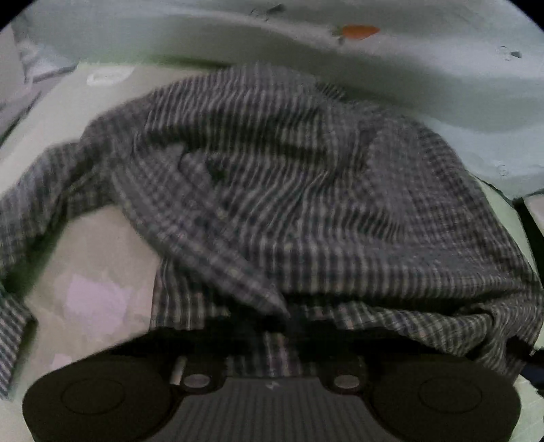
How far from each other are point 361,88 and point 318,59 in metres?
0.090

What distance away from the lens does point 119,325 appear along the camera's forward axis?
0.154 metres

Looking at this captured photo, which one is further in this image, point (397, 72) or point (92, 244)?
point (397, 72)

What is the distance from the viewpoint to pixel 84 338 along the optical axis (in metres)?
0.140

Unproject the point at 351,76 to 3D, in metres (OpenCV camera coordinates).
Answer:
(0.130, -0.275, 0.324)

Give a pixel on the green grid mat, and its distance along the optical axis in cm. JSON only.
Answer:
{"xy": [95, 265], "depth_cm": 16.9}

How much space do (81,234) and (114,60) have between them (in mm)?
405

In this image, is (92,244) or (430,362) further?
(92,244)

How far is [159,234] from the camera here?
0.149 meters

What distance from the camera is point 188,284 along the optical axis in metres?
0.150

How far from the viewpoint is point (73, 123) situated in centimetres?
23.9

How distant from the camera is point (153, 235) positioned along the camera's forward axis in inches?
5.92

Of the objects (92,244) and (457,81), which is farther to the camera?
(457,81)

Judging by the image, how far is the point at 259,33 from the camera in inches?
10.99

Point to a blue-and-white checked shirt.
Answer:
(289, 190)

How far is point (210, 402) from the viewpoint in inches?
2.05

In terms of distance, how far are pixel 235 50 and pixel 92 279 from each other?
382 millimetres

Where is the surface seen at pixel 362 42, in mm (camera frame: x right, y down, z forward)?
(136, -305, 266)

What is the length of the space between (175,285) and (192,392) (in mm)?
104
